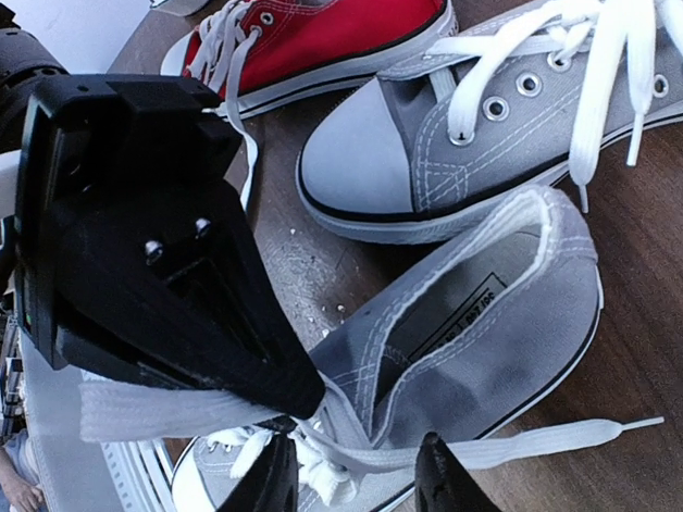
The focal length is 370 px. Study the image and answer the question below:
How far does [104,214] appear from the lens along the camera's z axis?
0.076 meters

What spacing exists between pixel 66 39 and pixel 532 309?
79.0cm

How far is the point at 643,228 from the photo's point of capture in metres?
0.116

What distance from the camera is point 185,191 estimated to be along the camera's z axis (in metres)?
0.103

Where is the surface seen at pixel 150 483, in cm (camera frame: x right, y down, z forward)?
(-16.9, 19.9, 25.2)

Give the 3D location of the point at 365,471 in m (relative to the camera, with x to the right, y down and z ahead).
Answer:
(0.007, 0.066, 0.099)

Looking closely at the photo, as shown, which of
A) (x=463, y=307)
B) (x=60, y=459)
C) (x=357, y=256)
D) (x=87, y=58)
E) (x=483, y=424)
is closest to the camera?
(x=483, y=424)

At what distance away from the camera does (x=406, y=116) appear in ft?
0.440

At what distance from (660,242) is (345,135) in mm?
141

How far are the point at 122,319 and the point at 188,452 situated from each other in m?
0.141

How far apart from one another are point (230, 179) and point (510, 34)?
20.5cm

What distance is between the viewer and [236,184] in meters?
0.245

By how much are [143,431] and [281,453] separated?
3.5 centimetres

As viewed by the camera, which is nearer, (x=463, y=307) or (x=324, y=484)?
(x=324, y=484)

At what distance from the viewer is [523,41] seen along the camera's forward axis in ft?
0.319

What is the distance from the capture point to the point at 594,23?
8.0 cm

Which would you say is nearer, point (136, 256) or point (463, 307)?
point (136, 256)

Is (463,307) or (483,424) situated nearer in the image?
(483,424)

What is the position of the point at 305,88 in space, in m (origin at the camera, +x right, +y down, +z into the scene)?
(-0.023, -0.102, 0.209)

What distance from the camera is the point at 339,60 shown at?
0.180 metres

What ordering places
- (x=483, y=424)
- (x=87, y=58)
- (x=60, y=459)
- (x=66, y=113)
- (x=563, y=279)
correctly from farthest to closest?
(x=87, y=58) → (x=60, y=459) → (x=483, y=424) → (x=563, y=279) → (x=66, y=113)

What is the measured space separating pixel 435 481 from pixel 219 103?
0.124 metres

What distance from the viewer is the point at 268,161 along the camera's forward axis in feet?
0.761
